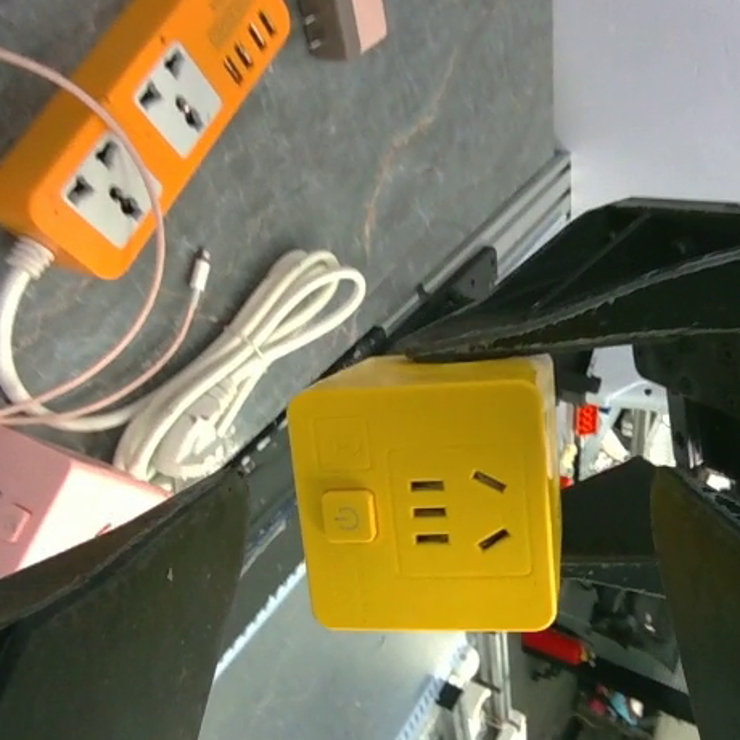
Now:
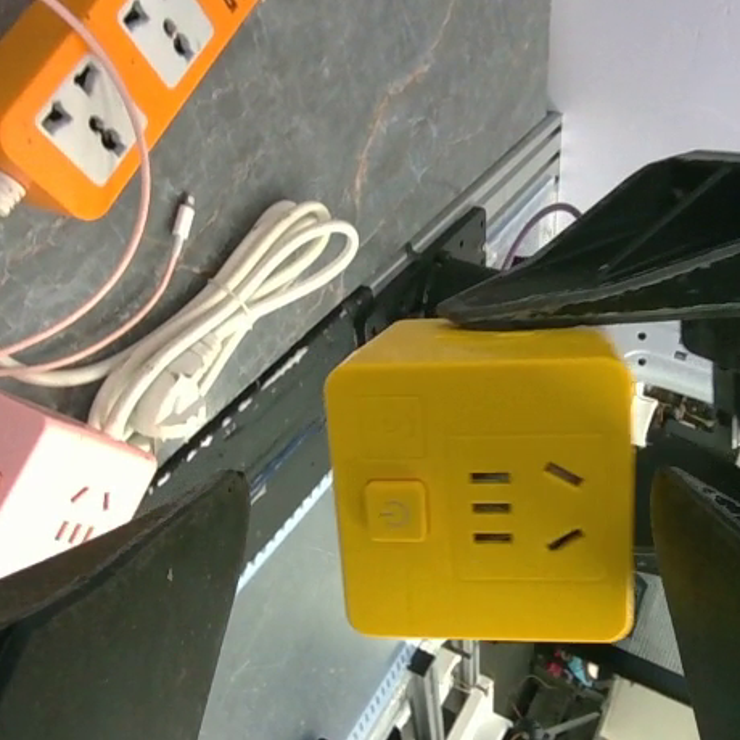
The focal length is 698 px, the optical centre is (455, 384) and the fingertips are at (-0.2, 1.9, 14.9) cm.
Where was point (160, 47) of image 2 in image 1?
[173, 121]
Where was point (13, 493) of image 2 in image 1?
[42, 529]
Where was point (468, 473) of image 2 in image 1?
[409, 482]
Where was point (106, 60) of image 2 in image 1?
[124, 136]
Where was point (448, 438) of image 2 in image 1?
[390, 452]
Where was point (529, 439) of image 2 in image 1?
[458, 451]
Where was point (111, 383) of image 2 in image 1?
[134, 427]
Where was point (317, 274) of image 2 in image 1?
[328, 318]
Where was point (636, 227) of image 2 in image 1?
[571, 268]
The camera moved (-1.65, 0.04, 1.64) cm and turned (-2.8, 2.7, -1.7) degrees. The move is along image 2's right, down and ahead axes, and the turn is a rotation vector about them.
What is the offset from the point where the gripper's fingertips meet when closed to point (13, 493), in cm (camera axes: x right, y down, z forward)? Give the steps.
Same point in image 1: (42, 529)
Lens distortion: small
Corrected for the turn = (42, 529) rotated by (2.8, -2.7, 1.7) degrees = (-4, 484)
Shift in x = -4 - 13 = -17 px
Pixels from centre = -4 - 455 = -459 px
Depth = (focal length · move right - pixels from centre · move ahead) / shift = (698 · (-1.65) - (-459) · 1.64) / (-17) = (-1151.7 - (-752.76)) / (-17) = -398.94 / (-17) = 23.5 cm
Right of the camera ≈ -15.1 cm
Down from the camera ≈ 3.7 cm
From the fingertips = (right, down, depth) - fingertips = (-15.1, 3.7, 23.5) - (-0.2, 1.9, 14.9) = (-14.9, 1.8, 8.6) cm
Between the fingers? no
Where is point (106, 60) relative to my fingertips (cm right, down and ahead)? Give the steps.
Same point in image 1: (124, 136)
Lens distortion: small
Corrected for the turn = (124, 136) rotated by (2.8, -2.7, 1.7) degrees = (84, 80)
Shift in x = 84 - 106 = -22 px
Pixels from centre = 84 - 455 = -371 px
Depth = (focal length · move right - pixels from centre · move ahead) / shift = (698 · (-1.65) - (-371) · 1.64) / (-22) = (-1151.7 - (-608.44)) / (-22) = -543.26 / (-22) = 24.7 cm
Right of the camera ≈ -12.5 cm
Down from the camera ≈ -11.6 cm
From the fingertips = (right, down, depth) - fingertips = (-12.5, -11.6, 24.7) - (-0.2, 1.9, 14.9) = (-12.3, -13.5, 9.8) cm
Between the fingers? no
